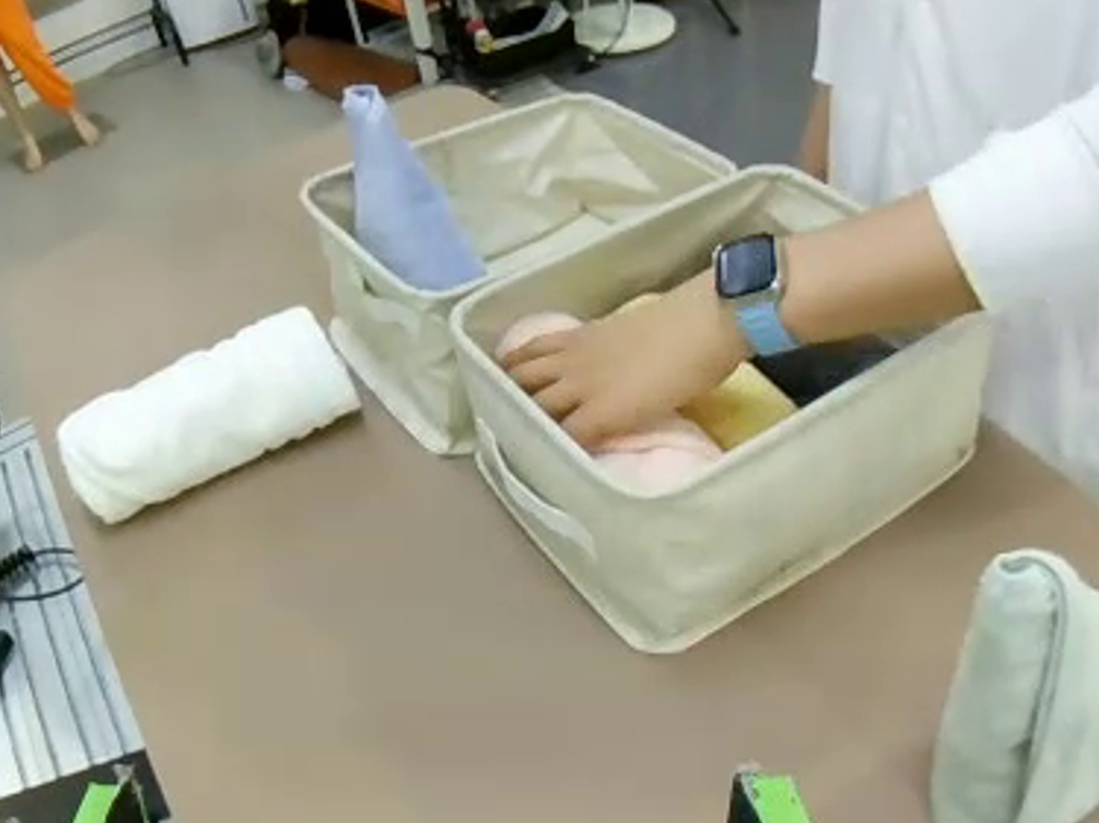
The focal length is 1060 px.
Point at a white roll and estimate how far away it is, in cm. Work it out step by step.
Location: (268, 385)
Endpoints: (68, 477), (334, 354)
Apparent span = sqrt((334 - 68)^2 + (477 - 354)^2) = 293 px
True span ≈ 21.0 cm
Depth = focal length * true span / apparent span = 1060 * 21.0 / 293 = 76.0 cm
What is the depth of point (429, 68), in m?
3.302
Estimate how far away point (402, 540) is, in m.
0.703
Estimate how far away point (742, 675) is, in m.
0.583
